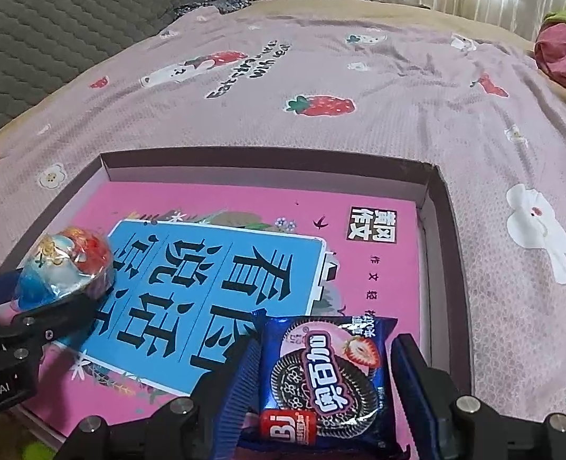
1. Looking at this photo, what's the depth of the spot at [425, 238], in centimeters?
19.0 cm
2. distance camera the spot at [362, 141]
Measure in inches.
11.6 in
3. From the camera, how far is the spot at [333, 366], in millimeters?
115 mm
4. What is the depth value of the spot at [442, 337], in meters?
0.134 m
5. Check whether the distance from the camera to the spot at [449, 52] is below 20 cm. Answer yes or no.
no
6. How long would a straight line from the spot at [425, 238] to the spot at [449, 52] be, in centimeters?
53.1 cm
